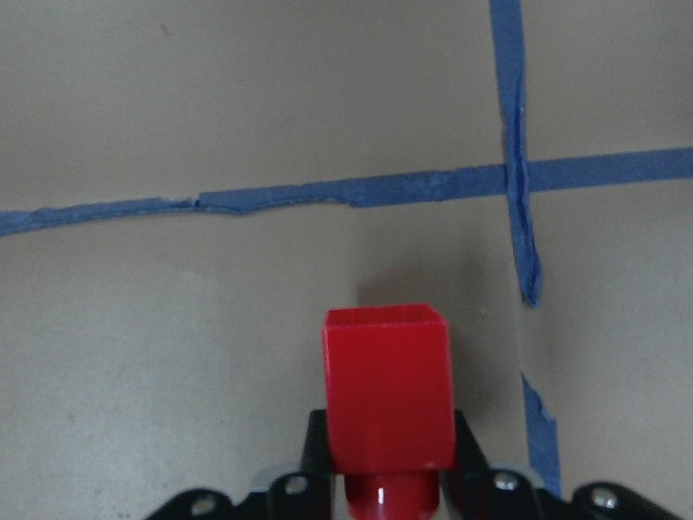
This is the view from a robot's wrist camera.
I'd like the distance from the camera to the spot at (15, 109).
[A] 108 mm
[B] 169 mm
B
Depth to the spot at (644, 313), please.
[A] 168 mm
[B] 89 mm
A
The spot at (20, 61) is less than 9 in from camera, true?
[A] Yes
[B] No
A
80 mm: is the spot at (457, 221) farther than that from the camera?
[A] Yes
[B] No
A
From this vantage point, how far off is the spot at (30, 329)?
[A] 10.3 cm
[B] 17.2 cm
B
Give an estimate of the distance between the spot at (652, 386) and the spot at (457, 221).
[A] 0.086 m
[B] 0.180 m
A
